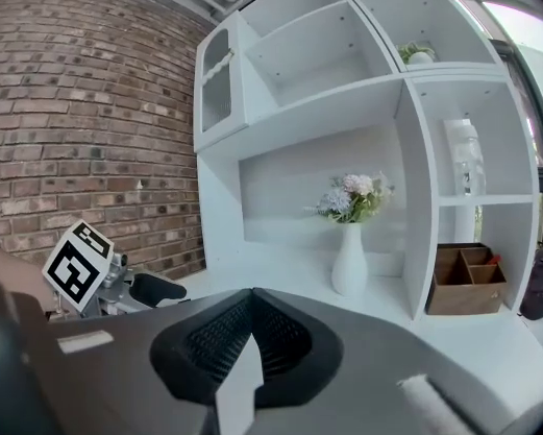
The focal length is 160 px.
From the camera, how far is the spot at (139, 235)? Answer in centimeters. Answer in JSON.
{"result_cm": 49.1}

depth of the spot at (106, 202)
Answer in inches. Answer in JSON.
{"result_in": 15.1}

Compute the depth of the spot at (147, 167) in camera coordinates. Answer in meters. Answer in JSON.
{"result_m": 0.510}

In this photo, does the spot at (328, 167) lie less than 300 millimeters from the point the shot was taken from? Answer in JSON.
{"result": false}

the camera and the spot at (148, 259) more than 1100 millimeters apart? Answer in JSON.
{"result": false}

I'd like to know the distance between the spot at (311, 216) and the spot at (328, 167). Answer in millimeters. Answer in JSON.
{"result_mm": 223}

